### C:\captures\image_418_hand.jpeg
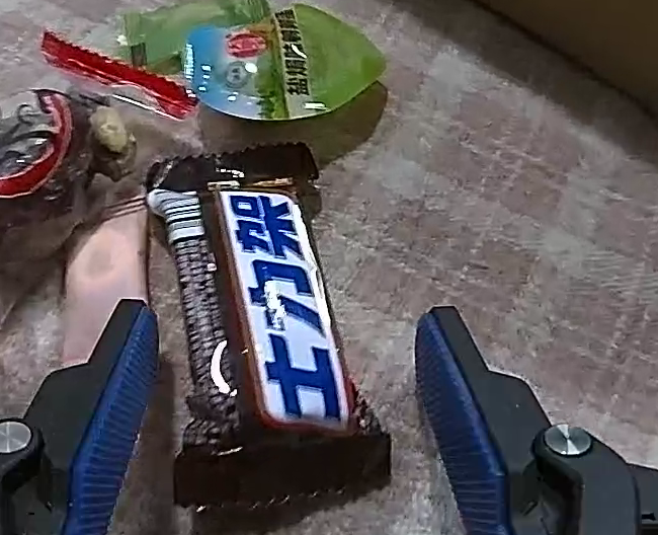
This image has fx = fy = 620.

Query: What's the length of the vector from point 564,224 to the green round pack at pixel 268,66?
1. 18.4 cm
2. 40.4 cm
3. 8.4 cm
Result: 3. 8.4 cm
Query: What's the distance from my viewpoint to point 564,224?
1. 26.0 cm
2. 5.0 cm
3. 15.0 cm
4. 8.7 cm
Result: 3. 15.0 cm
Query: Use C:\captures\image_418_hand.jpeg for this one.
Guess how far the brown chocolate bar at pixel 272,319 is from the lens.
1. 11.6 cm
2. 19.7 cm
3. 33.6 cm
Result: 1. 11.6 cm
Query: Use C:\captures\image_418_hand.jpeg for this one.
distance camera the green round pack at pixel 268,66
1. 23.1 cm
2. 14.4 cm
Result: 2. 14.4 cm
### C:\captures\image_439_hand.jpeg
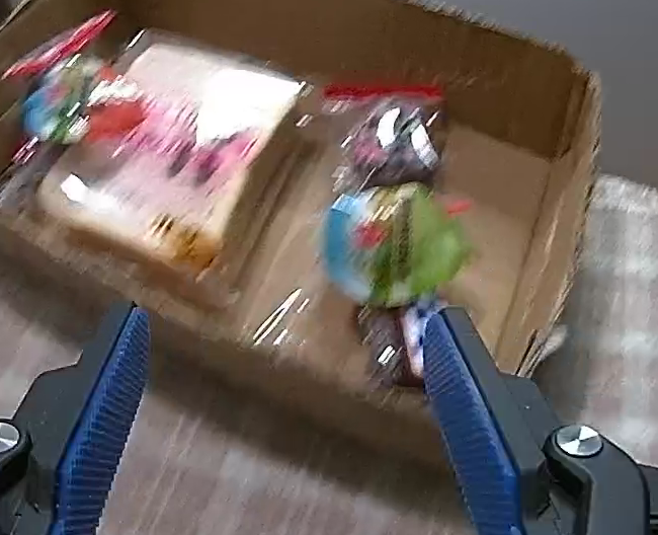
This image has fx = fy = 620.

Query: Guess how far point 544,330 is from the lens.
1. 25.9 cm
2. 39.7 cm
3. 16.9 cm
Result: 3. 16.9 cm
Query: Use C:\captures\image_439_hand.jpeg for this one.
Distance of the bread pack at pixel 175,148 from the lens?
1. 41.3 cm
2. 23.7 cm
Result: 2. 23.7 cm
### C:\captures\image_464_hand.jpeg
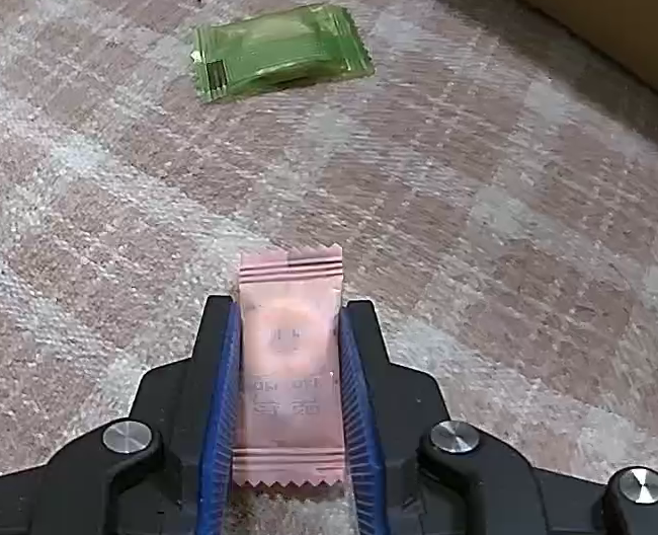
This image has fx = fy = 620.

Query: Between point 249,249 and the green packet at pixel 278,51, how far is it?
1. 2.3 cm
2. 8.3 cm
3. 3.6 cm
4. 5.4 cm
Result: 4. 5.4 cm
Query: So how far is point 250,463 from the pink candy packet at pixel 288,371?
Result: 2.0 cm.
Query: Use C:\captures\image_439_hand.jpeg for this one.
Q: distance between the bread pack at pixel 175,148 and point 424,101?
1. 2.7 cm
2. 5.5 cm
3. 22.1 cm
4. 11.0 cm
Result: 4. 11.0 cm
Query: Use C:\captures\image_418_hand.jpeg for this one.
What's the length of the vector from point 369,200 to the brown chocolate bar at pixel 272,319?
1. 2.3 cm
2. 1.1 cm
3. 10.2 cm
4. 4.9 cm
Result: 4. 4.9 cm
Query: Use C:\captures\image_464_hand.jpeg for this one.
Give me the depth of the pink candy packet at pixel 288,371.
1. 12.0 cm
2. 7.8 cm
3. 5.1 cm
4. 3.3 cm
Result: 1. 12.0 cm
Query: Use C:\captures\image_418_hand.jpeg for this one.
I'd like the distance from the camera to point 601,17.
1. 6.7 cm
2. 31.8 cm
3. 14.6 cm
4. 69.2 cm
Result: 3. 14.6 cm
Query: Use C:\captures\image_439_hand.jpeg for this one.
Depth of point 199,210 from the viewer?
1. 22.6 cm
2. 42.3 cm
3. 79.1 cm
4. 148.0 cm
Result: 1. 22.6 cm
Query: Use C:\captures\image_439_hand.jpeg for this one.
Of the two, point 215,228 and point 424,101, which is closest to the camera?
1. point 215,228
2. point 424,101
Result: 1. point 215,228
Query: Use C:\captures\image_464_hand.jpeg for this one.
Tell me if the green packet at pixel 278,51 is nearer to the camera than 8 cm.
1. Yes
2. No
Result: 2. No
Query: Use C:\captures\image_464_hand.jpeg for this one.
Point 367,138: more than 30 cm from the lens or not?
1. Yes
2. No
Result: 2. No
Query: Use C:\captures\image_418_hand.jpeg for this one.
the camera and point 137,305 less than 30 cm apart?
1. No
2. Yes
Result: 2. Yes
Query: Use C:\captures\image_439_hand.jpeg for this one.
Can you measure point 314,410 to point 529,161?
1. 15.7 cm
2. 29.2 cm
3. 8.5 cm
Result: 1. 15.7 cm
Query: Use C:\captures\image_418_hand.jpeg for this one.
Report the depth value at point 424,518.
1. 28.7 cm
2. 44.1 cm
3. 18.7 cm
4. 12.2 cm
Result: 4. 12.2 cm
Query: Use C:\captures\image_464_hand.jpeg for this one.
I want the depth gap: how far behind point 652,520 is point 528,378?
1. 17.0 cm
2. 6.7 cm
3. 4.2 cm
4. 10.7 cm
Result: 2. 6.7 cm
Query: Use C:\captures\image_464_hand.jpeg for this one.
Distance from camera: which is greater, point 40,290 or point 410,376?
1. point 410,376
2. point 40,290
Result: 2. point 40,290
